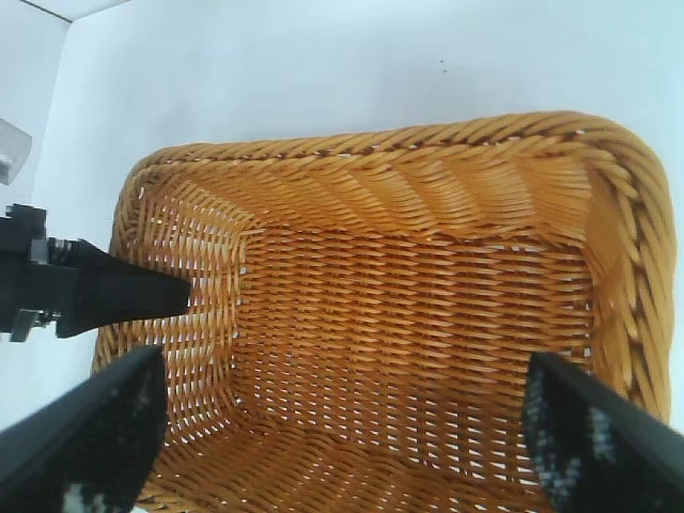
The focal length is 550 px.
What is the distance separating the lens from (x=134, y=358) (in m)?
0.110

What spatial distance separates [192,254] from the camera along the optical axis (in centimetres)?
35.8

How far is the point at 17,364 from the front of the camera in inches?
23.49

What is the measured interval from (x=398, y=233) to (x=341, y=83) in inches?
4.80

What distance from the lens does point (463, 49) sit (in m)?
0.329

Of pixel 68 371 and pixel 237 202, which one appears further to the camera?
pixel 68 371

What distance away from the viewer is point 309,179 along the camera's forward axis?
0.957 feet

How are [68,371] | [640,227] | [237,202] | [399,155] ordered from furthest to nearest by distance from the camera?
[68,371], [237,202], [399,155], [640,227]

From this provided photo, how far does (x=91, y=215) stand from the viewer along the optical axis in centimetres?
55.5

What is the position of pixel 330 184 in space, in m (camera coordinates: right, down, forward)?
(-0.006, -0.033, 0.292)

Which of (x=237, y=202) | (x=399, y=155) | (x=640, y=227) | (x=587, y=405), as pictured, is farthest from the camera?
(x=237, y=202)

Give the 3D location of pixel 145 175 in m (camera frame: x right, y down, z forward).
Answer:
(-0.115, -0.042, 0.326)

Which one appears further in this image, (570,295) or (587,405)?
(570,295)

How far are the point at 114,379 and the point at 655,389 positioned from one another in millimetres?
157

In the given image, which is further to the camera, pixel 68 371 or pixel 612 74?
pixel 68 371

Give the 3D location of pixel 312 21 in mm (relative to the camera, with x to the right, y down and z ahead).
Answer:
(-22, -164, 404)

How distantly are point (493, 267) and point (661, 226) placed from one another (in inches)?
4.60

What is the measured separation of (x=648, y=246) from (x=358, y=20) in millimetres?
268

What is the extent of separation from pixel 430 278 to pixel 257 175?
0.113m

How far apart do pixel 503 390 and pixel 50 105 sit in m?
0.596

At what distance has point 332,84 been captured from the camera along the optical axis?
0.385 m

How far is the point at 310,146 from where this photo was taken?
0.275m

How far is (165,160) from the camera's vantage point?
326 millimetres
